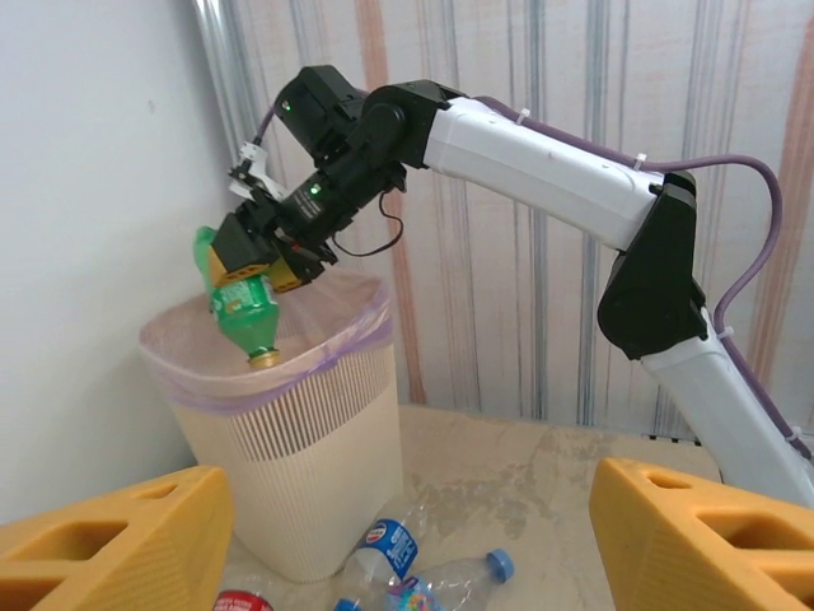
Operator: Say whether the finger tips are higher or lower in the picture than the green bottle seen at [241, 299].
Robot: lower
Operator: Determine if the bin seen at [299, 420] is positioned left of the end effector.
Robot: yes
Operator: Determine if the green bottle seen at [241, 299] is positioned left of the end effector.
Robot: yes
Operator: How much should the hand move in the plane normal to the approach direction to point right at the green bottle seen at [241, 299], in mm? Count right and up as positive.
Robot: -158, -135
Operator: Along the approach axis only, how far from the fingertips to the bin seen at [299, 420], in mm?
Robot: 307
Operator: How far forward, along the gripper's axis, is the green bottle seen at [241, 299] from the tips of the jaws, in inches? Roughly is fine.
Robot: 14
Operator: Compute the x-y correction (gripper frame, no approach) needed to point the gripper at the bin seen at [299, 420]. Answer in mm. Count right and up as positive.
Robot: -101, -238
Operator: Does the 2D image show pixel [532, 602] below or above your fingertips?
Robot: below
